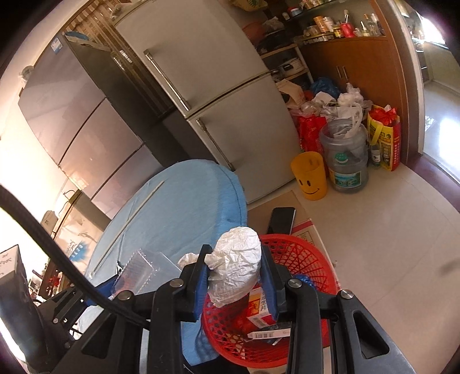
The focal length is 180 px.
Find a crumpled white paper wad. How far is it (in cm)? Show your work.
Pixel: (237, 262)
Edges: (209, 269), (260, 263)
Size in pixels = √((260 - 209)² + (269 - 263)²) = 51 px
Physical size ≈ 3.0 cm
Depth = focal length × physical size / size in pixels = 180 × 3.0 / 51 = 10.6 cm
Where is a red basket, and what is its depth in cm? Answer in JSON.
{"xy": [305, 259], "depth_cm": 29.6}
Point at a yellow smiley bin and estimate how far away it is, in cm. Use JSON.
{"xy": [310, 175], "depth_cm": 86.0}
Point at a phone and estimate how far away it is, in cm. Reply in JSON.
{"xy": [282, 220], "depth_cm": 48.4}
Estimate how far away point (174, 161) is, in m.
1.086
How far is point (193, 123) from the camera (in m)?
0.827
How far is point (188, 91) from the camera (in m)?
0.711
